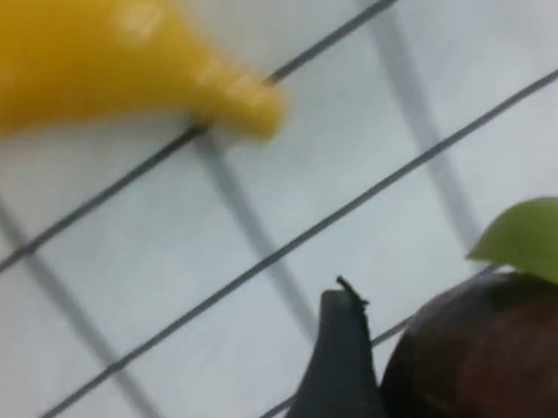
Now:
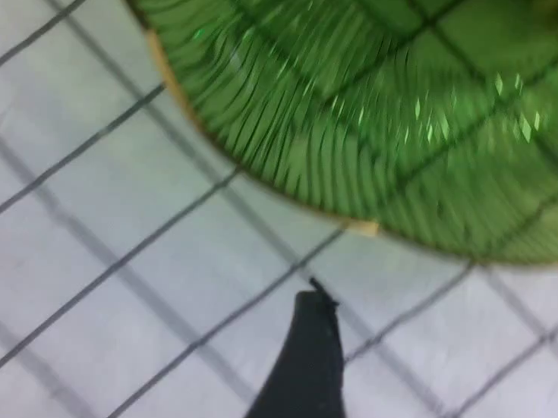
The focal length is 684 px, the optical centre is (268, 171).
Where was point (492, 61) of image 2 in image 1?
out of view
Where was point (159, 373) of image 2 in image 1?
out of view
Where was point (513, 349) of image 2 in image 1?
out of view
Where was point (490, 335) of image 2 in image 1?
out of view
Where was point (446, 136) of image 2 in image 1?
out of view
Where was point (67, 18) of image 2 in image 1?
out of view
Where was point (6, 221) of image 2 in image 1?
out of view
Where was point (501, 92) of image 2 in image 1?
out of view
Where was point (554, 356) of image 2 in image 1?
out of view
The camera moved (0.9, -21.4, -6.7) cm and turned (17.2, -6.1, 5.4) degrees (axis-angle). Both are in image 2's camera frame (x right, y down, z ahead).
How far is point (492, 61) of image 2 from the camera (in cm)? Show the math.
Same point in image 1: out of view, so can't triangulate
Estimated depth ~ 24.3 cm
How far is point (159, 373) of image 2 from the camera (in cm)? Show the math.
Same point in image 1: out of view, so can't triangulate
Estimated depth ~ 24.2 cm
